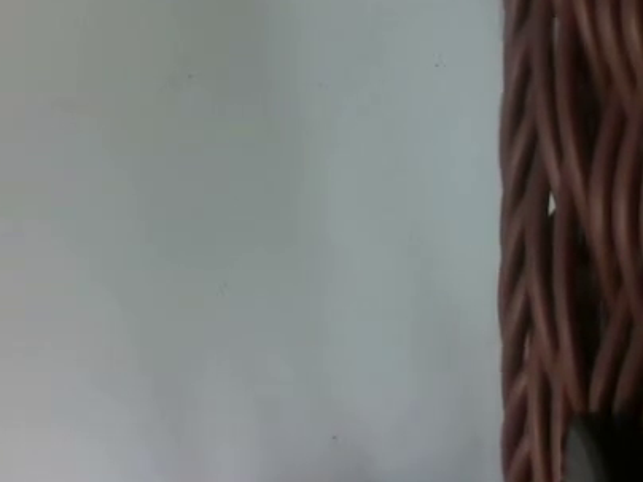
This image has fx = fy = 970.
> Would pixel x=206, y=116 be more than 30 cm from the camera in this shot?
yes
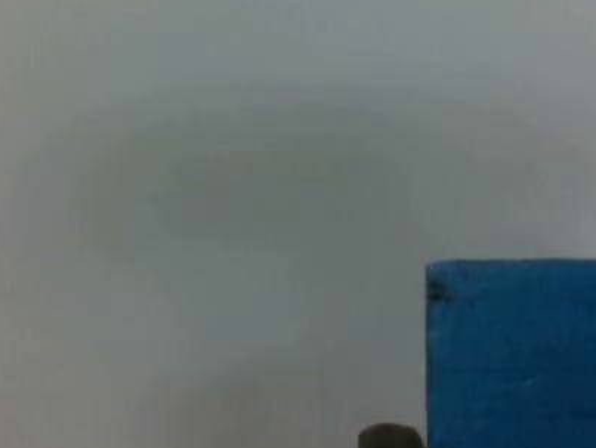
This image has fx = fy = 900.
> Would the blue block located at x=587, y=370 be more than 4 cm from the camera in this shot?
yes
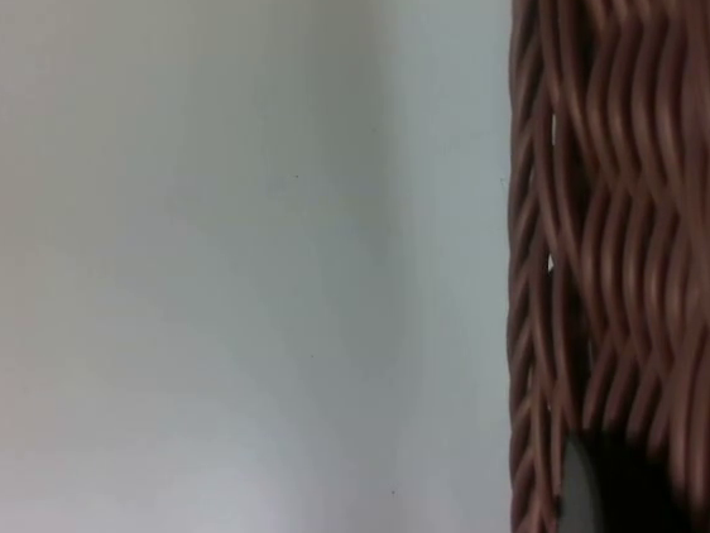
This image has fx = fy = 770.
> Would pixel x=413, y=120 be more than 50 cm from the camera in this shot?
no
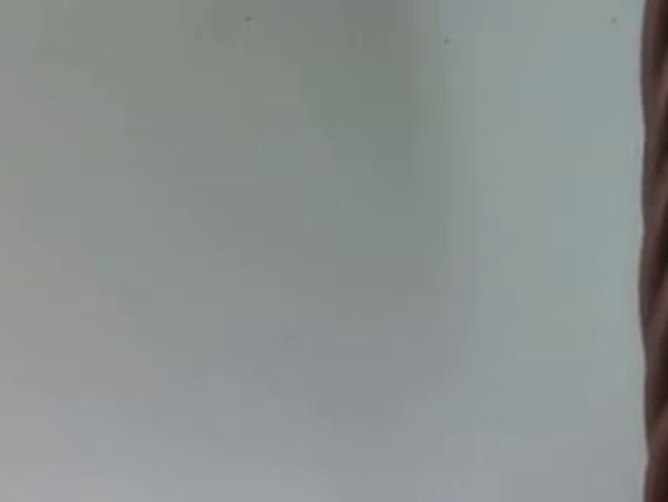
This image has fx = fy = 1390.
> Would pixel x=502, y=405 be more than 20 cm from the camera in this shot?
yes
